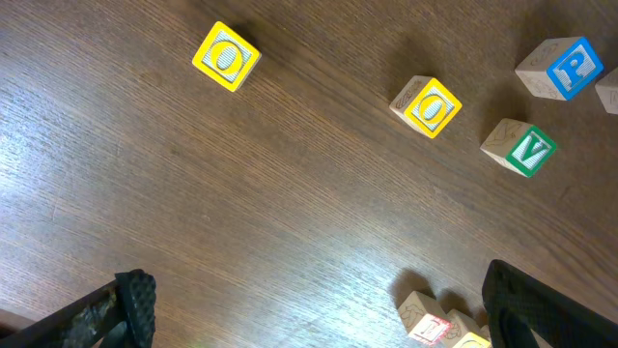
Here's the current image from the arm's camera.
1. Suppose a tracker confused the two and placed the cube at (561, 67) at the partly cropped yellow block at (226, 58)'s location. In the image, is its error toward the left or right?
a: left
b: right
a
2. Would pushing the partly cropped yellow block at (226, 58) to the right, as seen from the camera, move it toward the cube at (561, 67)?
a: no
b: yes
b
